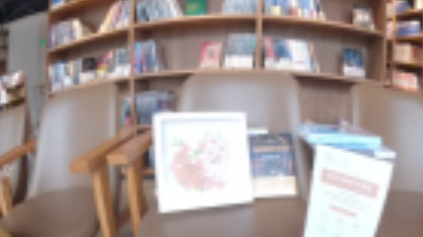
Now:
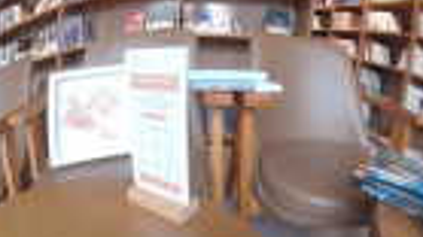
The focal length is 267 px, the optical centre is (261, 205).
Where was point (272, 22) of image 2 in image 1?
[348, 61]
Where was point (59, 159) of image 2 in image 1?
[168, 205]
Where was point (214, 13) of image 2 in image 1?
[293, 50]
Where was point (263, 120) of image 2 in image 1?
hidden
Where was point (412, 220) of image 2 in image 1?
out of view
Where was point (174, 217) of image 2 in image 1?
out of view
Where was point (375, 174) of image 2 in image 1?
out of view
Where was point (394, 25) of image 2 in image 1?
out of view
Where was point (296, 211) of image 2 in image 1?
out of view
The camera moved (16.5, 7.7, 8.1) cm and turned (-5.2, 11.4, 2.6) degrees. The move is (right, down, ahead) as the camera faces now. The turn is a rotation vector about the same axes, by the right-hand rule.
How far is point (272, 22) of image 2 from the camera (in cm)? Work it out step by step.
Same point in image 1: (348, 61)
Lens distortion: too large to triangulate
Estimated depth ≈ 152.3 cm
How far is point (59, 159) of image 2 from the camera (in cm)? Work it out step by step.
Same point in image 1: (168, 205)
Lens distortion: too large to triangulate
Estimated depth ≈ 58.1 cm
